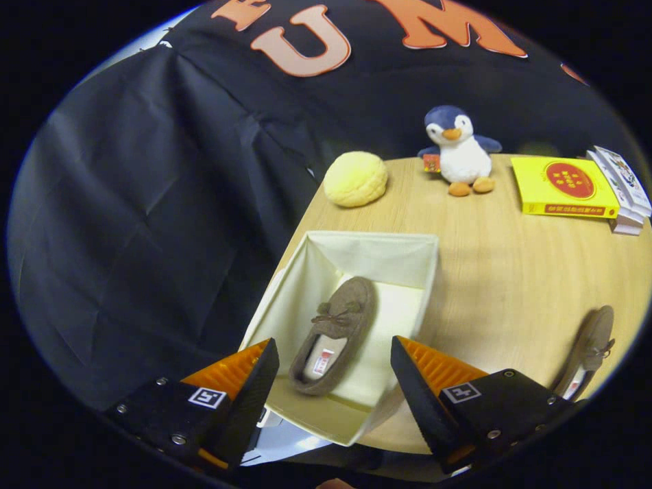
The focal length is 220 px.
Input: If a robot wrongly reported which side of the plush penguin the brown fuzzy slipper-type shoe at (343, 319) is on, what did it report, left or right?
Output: right
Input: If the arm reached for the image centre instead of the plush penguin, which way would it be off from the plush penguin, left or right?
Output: left
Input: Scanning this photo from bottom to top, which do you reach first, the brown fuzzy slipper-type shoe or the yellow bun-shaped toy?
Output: the brown fuzzy slipper-type shoe
